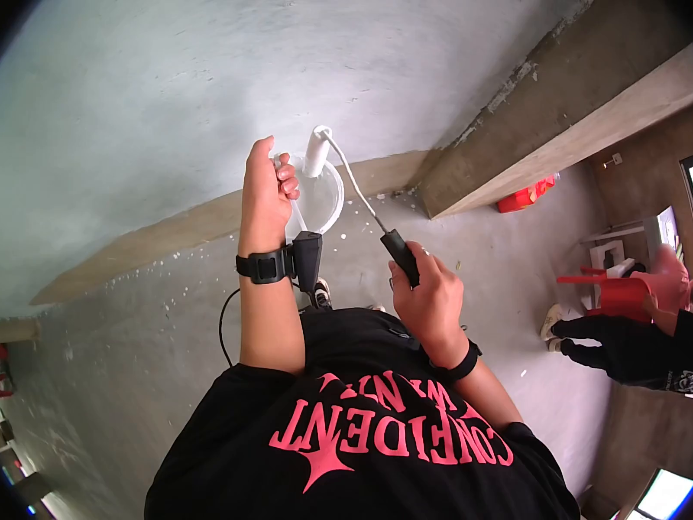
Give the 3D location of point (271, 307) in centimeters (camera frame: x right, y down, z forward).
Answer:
(-8.9, 5.6, 30.3)

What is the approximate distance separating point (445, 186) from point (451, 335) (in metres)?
1.019

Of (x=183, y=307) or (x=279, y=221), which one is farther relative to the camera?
(x=183, y=307)

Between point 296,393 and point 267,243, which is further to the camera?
point 267,243

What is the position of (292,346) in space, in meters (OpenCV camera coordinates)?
(-0.070, 0.111, 0.327)

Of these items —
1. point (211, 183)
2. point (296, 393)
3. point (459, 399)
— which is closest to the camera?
point (296, 393)

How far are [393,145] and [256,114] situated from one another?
52.9cm

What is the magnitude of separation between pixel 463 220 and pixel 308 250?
4.618ft

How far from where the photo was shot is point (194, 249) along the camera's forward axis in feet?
4.625

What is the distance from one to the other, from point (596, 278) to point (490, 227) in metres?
0.910

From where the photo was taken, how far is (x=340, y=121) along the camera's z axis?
26.23 inches

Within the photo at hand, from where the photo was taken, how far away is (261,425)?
0.210 m

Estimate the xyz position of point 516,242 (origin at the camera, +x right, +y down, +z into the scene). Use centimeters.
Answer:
(113.6, -11.8, 151.9)

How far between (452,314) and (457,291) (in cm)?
2.9

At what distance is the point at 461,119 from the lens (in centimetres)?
77.6

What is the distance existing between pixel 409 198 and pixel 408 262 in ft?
4.078

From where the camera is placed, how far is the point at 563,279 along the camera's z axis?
1354mm

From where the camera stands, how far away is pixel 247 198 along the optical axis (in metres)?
0.281

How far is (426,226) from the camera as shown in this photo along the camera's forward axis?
145.7 centimetres

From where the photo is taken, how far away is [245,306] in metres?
0.300

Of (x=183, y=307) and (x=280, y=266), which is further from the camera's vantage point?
(x=183, y=307)

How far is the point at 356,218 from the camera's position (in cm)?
147.7

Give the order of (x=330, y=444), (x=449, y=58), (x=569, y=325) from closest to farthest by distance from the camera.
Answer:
(x=330, y=444) → (x=449, y=58) → (x=569, y=325)
